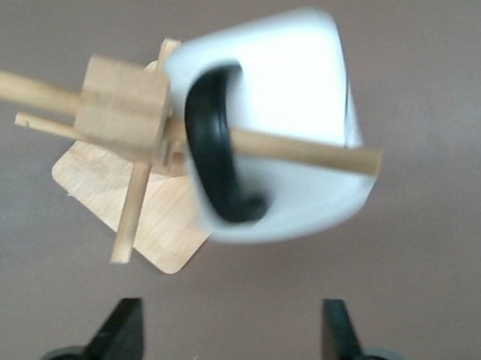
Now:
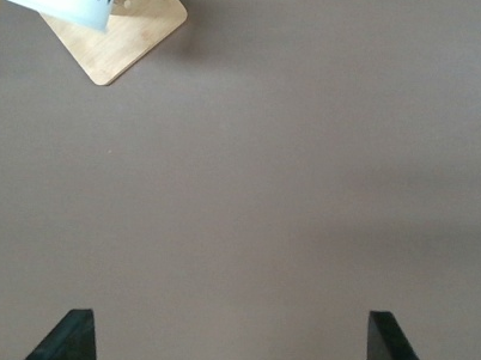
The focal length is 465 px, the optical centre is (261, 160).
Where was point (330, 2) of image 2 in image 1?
[429, 116]
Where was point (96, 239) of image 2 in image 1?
out of view
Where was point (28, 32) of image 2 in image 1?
[53, 221]
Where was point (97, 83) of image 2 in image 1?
[167, 271]
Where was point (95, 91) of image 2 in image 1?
[162, 281]
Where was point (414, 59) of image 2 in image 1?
out of view
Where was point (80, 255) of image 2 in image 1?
out of view
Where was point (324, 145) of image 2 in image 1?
[457, 282]
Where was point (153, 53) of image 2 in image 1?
hidden
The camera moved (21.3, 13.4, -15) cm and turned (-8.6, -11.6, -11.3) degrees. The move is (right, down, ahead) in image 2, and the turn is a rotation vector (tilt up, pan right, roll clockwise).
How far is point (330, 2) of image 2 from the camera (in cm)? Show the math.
Match in image 1: (429, 116)
Lens distortion: small
Corrected for the turn = (429, 116) rotated by (8.6, 11.6, 11.3) degrees = (564, 84)
Shift in x = 564 - 330 = 234 px
Pixels from centre = 564 - 261 = 303 px
Depth = (focal length * move right - pixels from centre * move ahead) / shift = (465 * 21.3 - 303 * (-15)) / 234 = (9904.5 - (-4545)) / 234 = 14449.5 / 234 = 61.8 cm
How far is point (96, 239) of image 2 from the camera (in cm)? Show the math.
Match in image 1: out of view, so can't triangulate
Depth: about 66.3 cm
